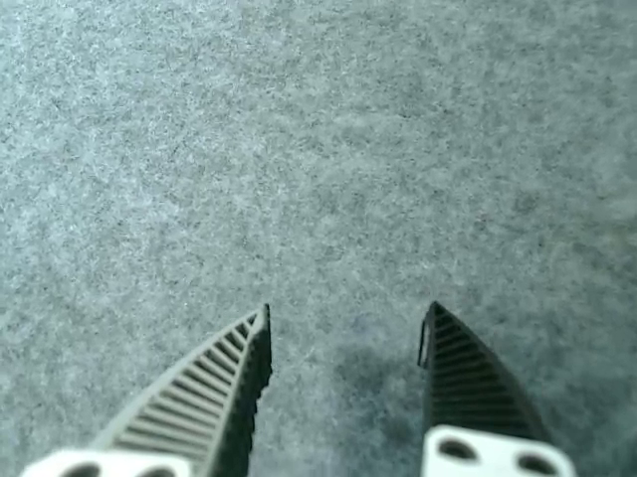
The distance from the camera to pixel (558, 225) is sixteen centimetres.
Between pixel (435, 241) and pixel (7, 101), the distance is twenty-two centimetres.
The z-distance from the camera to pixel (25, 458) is sixteen centimetres.
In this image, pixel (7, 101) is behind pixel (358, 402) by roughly eight centimetres.
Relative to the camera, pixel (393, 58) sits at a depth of twenty centimetres.
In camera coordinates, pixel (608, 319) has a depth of fifteen centimetres.
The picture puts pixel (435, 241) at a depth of sixteen centimetres.
